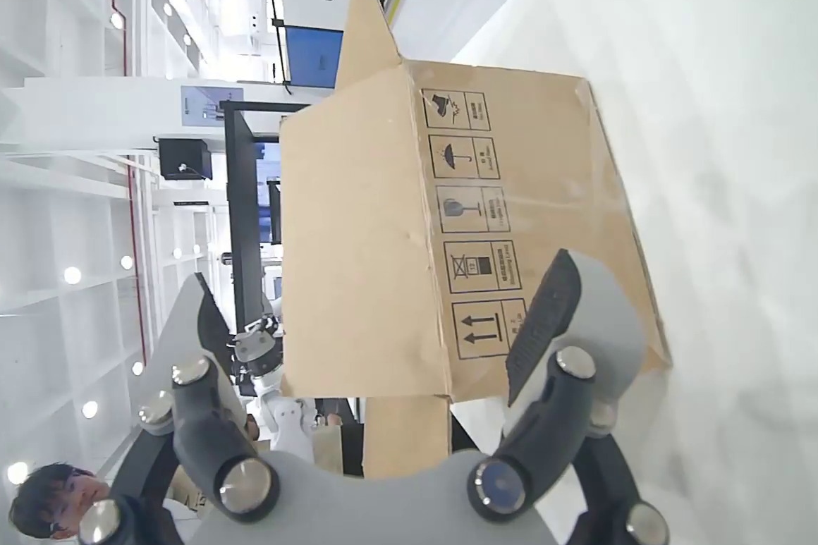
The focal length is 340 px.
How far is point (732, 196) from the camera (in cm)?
18.6
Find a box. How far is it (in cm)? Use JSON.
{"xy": [432, 188], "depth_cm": 22.6}
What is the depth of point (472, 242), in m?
0.222
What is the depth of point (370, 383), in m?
0.218
